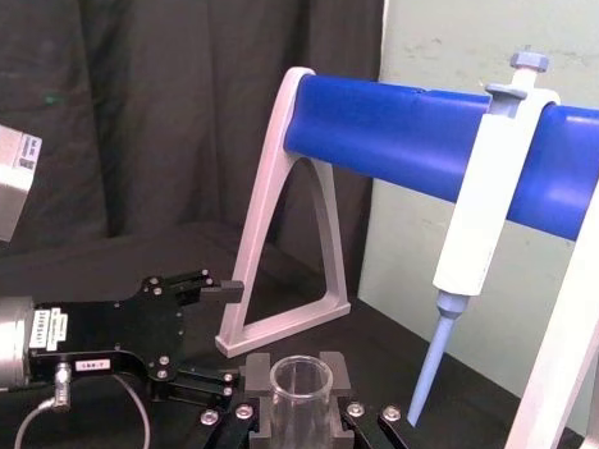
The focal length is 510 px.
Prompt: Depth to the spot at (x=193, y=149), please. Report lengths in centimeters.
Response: 79.0

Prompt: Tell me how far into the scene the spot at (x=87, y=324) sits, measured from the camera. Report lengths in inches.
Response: 12.7

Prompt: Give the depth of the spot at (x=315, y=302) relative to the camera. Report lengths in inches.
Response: 23.5

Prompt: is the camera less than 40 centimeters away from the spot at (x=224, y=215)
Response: Nope.

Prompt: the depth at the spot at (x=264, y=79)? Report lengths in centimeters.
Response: 80.5

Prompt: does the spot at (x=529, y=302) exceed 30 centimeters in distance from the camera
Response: Yep.

